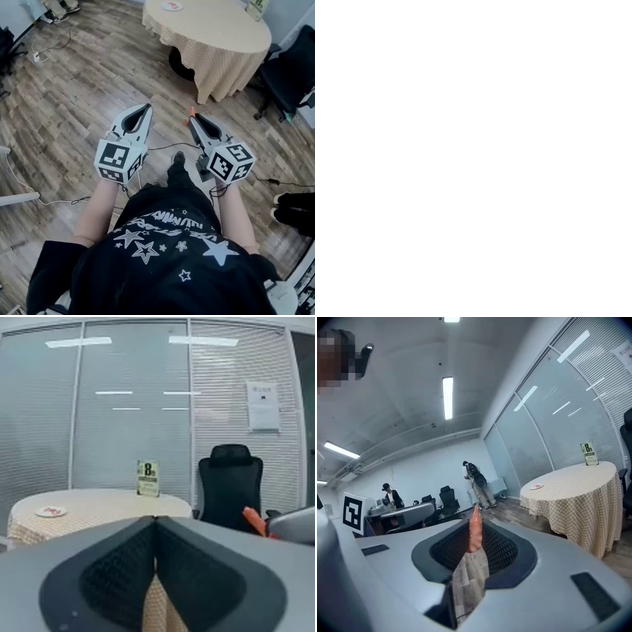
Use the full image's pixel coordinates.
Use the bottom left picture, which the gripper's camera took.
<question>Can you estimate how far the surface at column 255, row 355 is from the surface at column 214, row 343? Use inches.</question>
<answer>~16.8 inches.</answer>
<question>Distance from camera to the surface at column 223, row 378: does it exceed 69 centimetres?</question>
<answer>Yep.</answer>
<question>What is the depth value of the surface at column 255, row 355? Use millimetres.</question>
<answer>~1640 millimetres.</answer>
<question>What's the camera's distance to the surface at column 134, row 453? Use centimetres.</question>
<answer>~176.0 centimetres.</answer>
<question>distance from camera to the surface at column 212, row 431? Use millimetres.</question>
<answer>~1731 millimetres.</answer>
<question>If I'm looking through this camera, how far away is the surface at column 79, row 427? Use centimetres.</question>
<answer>~173.7 centimetres.</answer>
